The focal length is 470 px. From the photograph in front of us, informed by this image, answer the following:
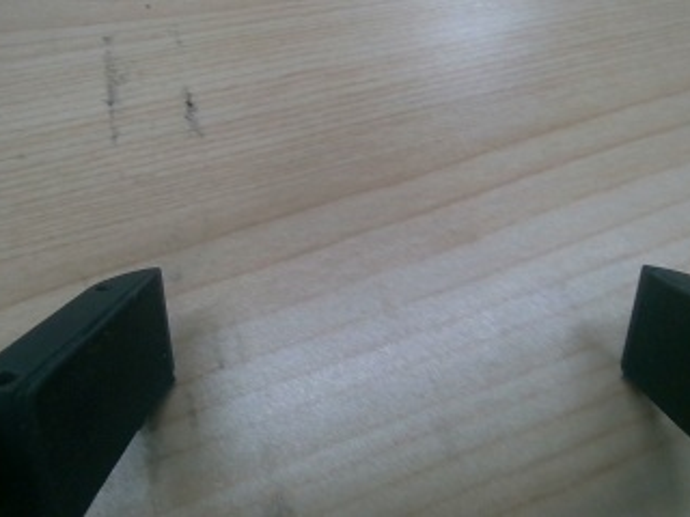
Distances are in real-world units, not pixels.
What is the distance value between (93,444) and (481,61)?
13.3cm

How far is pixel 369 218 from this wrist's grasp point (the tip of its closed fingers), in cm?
1.8

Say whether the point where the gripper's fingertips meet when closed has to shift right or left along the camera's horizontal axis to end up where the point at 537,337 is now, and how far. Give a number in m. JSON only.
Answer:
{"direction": "right", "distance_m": 0.032}

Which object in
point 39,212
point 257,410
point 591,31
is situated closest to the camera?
point 257,410

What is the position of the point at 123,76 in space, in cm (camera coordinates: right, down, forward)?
(-6.4, -5.3, 13.5)

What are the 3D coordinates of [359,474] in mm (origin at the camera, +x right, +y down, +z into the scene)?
(3, 42, 90)

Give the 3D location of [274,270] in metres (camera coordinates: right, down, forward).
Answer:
(-0.016, 0.003, 0.109)

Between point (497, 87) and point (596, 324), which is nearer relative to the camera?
point (596, 324)

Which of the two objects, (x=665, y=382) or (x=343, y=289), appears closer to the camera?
(x=665, y=382)

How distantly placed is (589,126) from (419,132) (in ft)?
0.152

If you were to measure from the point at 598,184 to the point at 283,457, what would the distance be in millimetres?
99

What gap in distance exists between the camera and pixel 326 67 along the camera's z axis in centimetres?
13.5

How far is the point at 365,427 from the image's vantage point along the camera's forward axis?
0.093 m

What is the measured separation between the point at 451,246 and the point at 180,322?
2.53 inches

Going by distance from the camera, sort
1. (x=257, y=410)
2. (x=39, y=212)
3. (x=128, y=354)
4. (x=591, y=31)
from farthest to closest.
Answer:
1. (x=591, y=31)
2. (x=39, y=212)
3. (x=257, y=410)
4. (x=128, y=354)

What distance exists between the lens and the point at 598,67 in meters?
0.135

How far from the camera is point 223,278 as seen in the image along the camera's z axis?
0.353 ft

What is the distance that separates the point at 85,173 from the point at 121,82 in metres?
0.032

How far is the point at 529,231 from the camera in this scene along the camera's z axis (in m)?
0.112

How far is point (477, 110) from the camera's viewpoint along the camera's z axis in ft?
0.420

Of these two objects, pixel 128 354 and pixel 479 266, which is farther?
pixel 479 266

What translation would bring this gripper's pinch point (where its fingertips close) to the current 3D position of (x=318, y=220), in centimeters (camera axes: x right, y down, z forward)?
(-1.7, -1.7, 0.1)

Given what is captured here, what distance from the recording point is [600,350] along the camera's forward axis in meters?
0.100

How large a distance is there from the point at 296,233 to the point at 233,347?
30 mm

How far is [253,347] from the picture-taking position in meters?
0.101

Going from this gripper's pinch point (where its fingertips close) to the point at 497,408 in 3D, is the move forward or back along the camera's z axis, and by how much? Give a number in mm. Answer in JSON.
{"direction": "back", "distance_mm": 19}

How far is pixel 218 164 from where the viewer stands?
12.1cm
